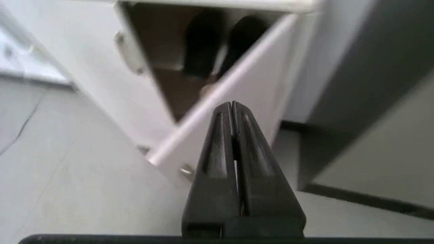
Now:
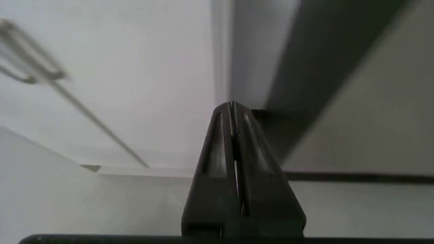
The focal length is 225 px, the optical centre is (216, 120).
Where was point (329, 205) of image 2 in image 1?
[365, 228]
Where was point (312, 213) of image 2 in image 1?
[346, 233]
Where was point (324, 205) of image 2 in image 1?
[360, 227]
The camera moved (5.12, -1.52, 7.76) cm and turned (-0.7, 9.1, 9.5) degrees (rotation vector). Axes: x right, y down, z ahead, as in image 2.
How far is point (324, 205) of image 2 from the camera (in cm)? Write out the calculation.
Match in image 1: (360, 227)
Lens distortion: small
With the camera's turn undone = (360, 227) rotated by (0.7, -9.1, -9.5) degrees = (327, 195)
Shift in y = 195 - 205 = -10 px
Pixels from centre = 195 - 120 = 75 px
Depth = (focal length * move down - pixels from centre * move ahead) / shift = (225 * (-1.52) - 75 * 7.76) / (-10) = (-342 - 582) / (-10) = -924 / (-10) = 92.4 cm
